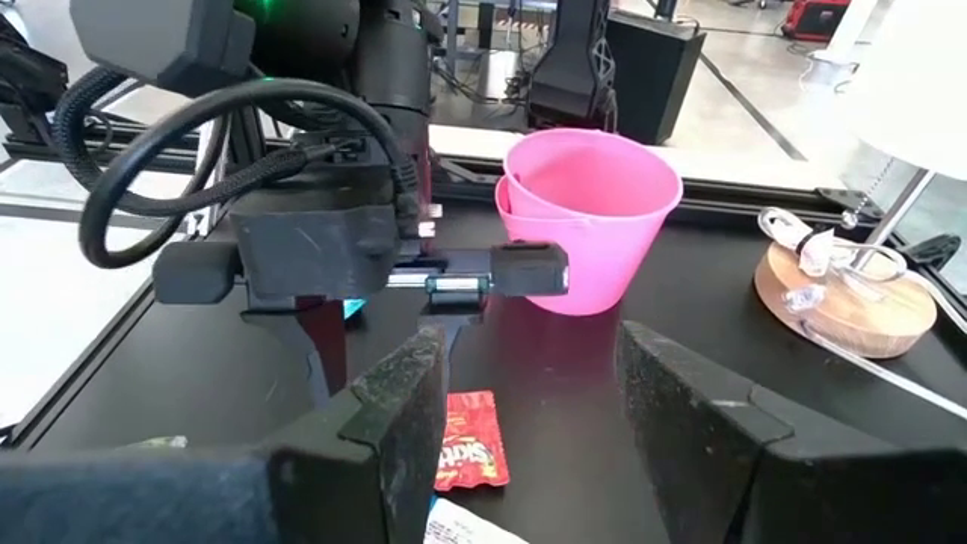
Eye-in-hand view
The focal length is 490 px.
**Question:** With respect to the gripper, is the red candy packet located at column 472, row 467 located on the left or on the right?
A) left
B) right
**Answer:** A)

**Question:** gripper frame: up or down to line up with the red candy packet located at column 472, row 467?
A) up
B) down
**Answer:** B)

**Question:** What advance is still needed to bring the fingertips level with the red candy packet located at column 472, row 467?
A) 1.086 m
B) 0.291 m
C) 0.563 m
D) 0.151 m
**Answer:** D)

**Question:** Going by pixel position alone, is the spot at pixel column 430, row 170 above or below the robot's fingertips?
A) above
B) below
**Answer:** A)

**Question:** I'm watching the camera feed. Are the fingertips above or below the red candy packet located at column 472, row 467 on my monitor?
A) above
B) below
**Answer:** A)

